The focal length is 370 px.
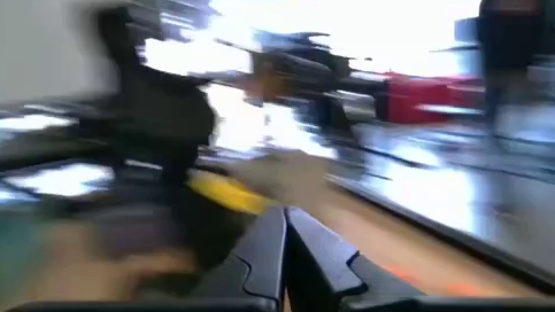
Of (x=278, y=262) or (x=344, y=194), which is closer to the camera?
(x=278, y=262)

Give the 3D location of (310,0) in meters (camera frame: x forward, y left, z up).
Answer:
(3.363, -0.290, 1.386)

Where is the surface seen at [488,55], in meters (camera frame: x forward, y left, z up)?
(3.128, -1.697, 0.810)

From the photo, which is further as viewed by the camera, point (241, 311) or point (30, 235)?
point (30, 235)

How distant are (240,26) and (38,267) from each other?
302.3 cm

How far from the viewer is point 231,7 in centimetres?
322.9

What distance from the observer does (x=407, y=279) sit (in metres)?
0.458

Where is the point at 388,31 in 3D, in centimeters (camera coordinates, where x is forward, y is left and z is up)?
(338.8, -97.9, 110.3)

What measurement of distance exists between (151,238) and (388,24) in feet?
10.899

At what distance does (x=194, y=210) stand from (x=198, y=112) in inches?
3.23

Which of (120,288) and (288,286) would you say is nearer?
(288,286)

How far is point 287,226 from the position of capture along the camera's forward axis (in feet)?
0.295

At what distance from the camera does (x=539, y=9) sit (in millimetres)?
2977

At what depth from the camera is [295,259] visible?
85mm

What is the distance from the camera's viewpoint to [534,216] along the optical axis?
7.441ft

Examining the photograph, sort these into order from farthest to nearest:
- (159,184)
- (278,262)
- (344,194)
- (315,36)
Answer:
(315,36) > (344,194) > (159,184) > (278,262)

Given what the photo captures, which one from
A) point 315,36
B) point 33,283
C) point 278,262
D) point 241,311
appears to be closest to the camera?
point 241,311

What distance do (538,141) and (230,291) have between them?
3.803m

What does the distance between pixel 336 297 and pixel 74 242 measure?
25.69 inches

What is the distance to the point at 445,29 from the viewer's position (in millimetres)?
3313

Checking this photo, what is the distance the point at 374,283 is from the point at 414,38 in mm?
3667

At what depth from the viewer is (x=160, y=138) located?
292mm

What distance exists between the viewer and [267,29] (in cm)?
332.6
